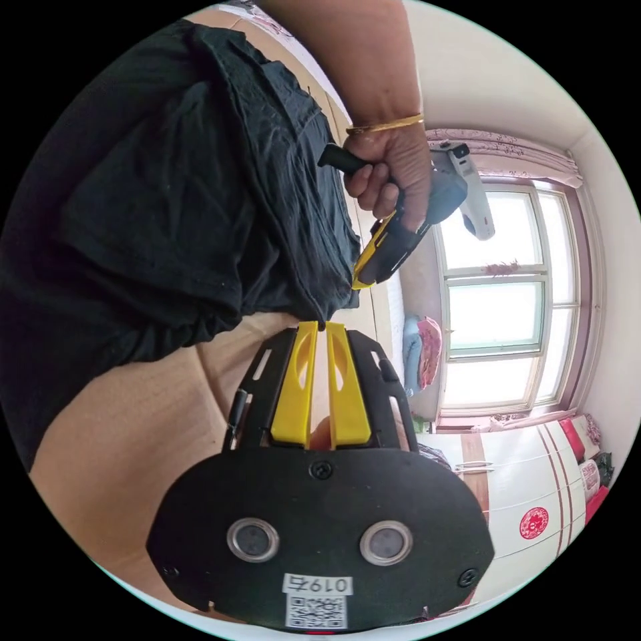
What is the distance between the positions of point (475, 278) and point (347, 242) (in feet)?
9.025

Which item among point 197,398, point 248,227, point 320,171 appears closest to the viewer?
point 197,398

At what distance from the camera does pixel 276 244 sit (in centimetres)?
19.2

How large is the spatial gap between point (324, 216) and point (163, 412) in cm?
38.3

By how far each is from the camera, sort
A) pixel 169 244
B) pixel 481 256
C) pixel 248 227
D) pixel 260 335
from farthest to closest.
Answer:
pixel 481 256 → pixel 260 335 → pixel 248 227 → pixel 169 244

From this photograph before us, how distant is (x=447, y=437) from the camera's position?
6.960 ft

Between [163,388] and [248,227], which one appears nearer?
[163,388]

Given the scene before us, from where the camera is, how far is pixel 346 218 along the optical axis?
1.530ft

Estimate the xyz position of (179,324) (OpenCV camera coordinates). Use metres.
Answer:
(-0.088, -0.001, 0.101)

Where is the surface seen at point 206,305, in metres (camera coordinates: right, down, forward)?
(-0.076, -0.015, 0.115)

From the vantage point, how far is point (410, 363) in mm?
1858

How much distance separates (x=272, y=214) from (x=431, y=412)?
11.332ft

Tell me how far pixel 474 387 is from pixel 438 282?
2001mm

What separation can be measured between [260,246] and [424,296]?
2.567 m

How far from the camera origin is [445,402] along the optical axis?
2760 millimetres

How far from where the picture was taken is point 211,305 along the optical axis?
0.118m

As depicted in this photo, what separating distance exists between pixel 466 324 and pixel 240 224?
313.8 cm

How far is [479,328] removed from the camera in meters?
2.242

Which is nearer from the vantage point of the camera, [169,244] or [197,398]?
[169,244]

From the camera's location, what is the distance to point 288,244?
0.211m

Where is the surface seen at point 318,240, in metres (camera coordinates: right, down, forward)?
(0.001, -0.146, 0.300)

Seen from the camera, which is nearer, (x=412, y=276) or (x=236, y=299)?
(x=236, y=299)

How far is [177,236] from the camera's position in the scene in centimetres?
10.7
